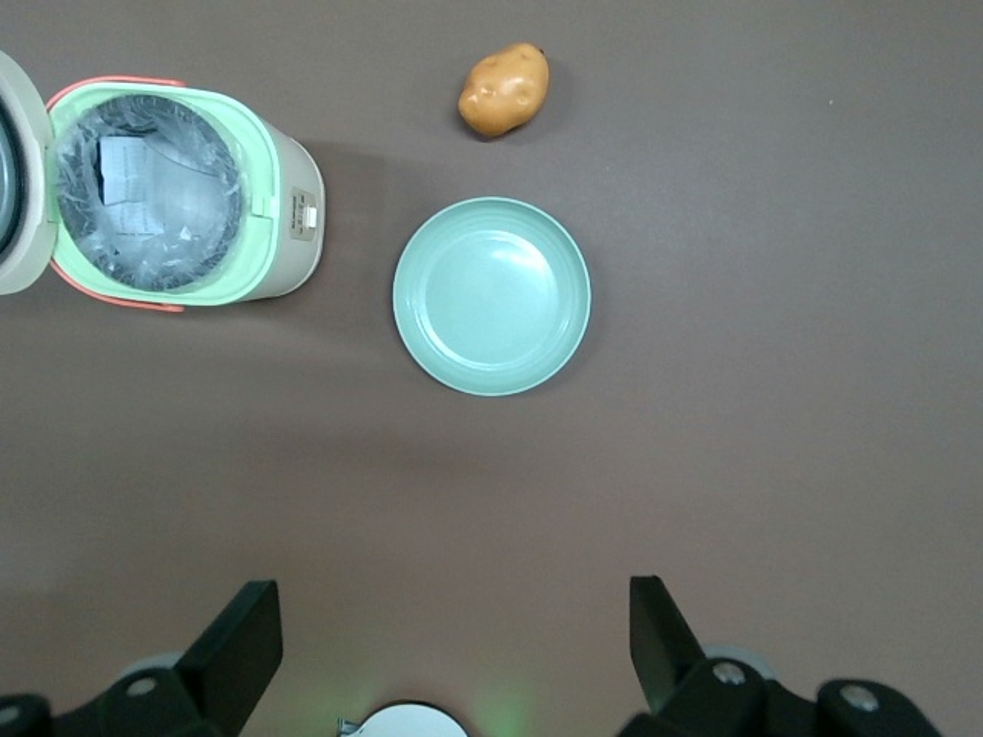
Of the round mint-green plate @ x=492, y=294 and the smooth orange potato @ x=504, y=89, the larger object in real life is the round mint-green plate.
from the camera's view, the smooth orange potato @ x=504, y=89 is, relative to the rice cooker @ x=185, y=198, on the right.
For the round mint-green plate @ x=492, y=294 to end up where the smooth orange potato @ x=504, y=89 is, the camera-frame move is 1.2 centimetres to the right, 17.5 centimetres up and 7.7 centimetres back.
